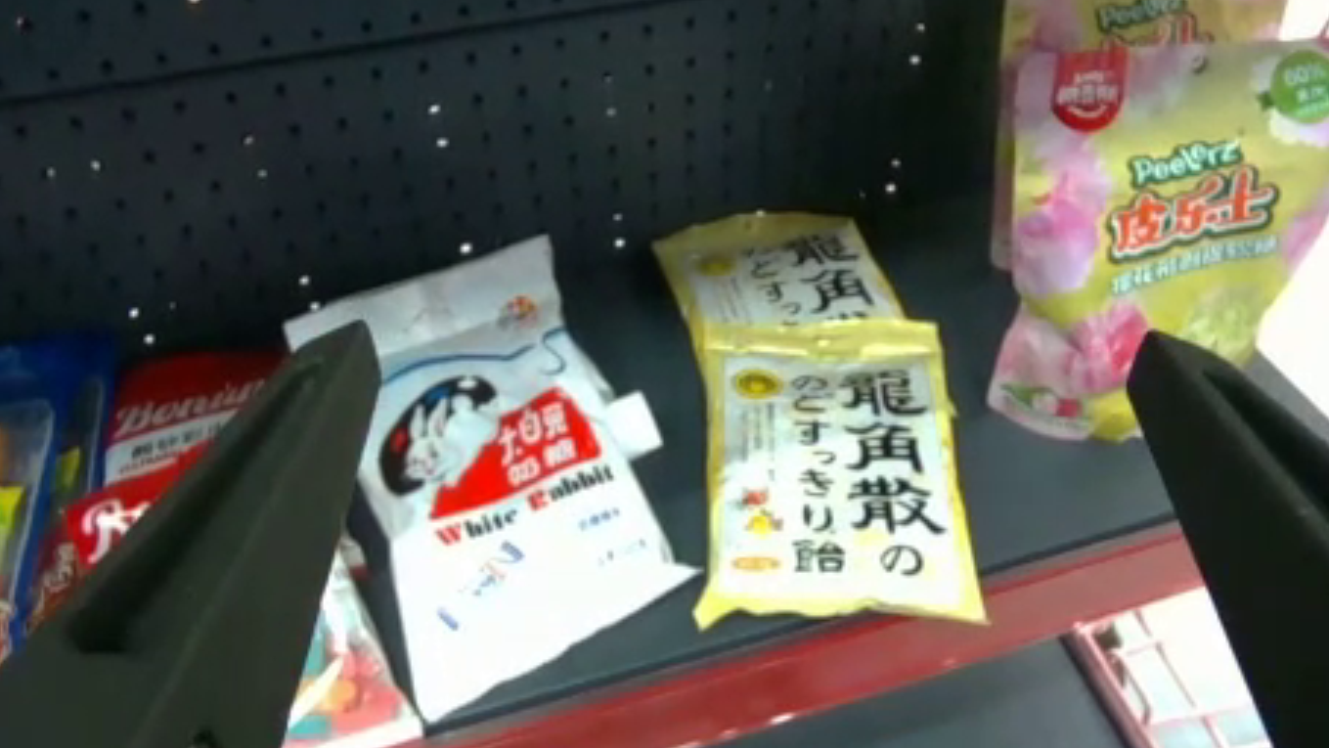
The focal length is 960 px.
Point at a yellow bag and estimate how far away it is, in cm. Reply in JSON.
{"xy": [837, 500], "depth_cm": 46.9}
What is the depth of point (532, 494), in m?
0.456
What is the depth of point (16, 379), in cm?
52.5
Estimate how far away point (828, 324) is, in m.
0.555
